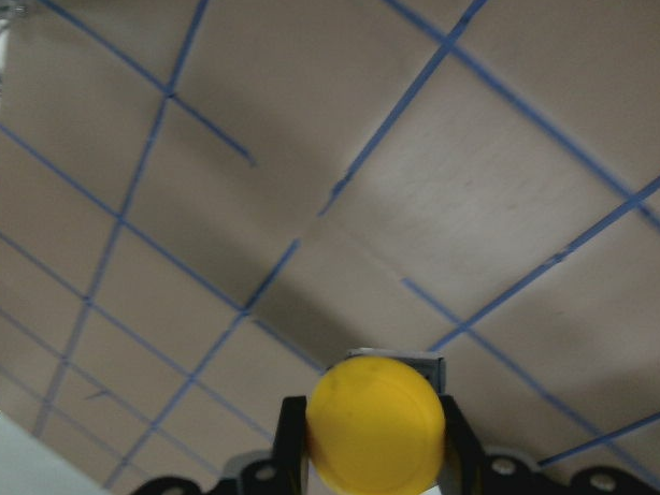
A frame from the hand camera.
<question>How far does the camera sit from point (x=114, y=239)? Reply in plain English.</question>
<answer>Point (x=114, y=239) has a depth from the camera of 80.1 cm.</answer>
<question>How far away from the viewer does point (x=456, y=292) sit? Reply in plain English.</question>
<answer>From the viewpoint of this photo, point (x=456, y=292) is 62.3 cm away.</answer>
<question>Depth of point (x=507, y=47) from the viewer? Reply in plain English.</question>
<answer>Point (x=507, y=47) has a depth from the camera of 45.7 cm.</answer>
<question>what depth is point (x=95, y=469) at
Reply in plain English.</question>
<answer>The range from the camera to point (x=95, y=469) is 133.0 cm.</answer>
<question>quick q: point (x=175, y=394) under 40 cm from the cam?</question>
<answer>no</answer>
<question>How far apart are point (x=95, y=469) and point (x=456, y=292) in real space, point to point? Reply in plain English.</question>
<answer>The vector from point (x=95, y=469) to point (x=456, y=292) has a length of 118.4 cm.</answer>
